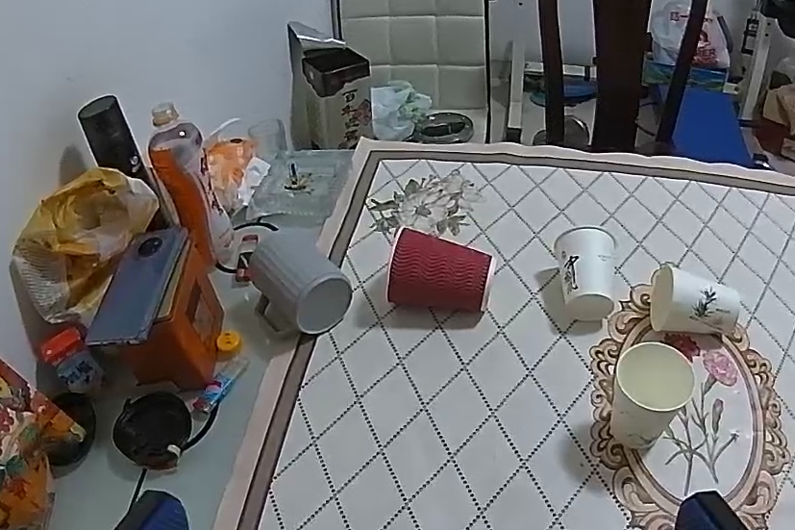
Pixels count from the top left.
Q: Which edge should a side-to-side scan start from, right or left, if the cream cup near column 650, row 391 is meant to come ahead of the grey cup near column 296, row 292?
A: Right
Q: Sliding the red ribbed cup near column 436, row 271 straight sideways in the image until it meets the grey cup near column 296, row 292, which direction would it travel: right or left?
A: Left
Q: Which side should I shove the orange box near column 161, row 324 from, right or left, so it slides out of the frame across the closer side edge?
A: Right
